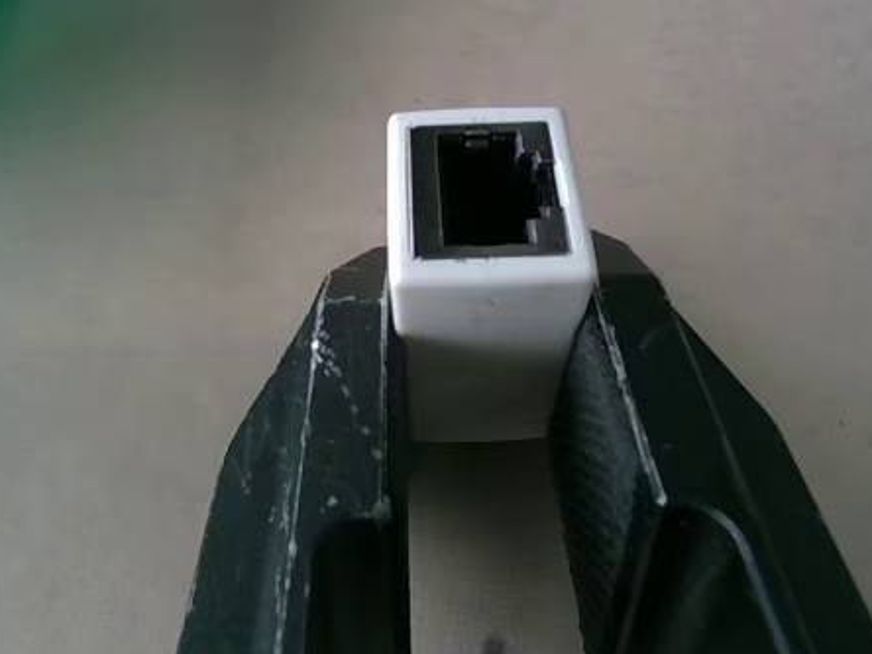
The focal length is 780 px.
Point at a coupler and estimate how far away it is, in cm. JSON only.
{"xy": [480, 264], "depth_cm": 7.0}
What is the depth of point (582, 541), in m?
0.071
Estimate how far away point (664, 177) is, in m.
0.115
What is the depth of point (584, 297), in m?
0.071
